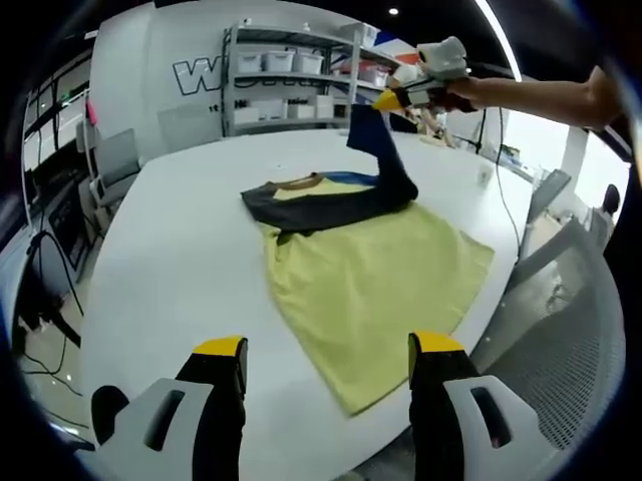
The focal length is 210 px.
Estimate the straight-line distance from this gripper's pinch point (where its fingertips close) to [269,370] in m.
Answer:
0.089

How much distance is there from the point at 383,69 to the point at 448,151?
2.783 m

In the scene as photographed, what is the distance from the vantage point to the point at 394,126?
1.626 metres

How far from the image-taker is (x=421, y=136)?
1.470m

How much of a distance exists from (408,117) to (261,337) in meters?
1.913

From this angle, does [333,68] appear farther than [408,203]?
Yes

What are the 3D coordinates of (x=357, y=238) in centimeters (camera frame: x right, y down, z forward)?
(4.9, -0.2, 31.6)

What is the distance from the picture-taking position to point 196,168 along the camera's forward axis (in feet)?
1.863

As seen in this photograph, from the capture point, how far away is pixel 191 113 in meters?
1.097

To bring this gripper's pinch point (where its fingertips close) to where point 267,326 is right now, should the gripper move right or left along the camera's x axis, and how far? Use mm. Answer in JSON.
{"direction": "left", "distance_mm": 55}

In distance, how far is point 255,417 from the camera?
12.2 cm

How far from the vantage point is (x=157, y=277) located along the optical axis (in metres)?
0.225

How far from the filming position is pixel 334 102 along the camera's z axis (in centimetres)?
260.3

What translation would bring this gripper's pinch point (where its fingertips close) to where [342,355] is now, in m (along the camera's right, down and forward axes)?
(0.019, 0.055, 0.052)

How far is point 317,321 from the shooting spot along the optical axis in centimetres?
20.4

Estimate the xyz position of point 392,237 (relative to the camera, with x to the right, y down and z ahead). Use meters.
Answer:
(0.107, -0.004, 0.327)

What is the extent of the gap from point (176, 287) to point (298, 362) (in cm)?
18.0

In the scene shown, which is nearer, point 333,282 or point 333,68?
point 333,282

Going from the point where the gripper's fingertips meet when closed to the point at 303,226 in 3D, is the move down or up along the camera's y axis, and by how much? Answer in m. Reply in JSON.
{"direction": "up", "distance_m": 0.071}

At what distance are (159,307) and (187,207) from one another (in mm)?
248

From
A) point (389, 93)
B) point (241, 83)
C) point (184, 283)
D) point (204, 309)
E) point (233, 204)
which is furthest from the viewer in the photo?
point (241, 83)

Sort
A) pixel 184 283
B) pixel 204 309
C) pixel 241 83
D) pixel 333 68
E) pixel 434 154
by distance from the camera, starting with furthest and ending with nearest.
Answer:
pixel 333 68
pixel 241 83
pixel 434 154
pixel 184 283
pixel 204 309

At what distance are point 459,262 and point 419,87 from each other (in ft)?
0.949

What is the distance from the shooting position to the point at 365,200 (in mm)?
404

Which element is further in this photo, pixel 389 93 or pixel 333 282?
pixel 389 93

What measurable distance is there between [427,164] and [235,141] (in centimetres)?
87.1

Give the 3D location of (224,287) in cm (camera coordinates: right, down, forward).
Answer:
(-12.0, 5.6, 23.0)
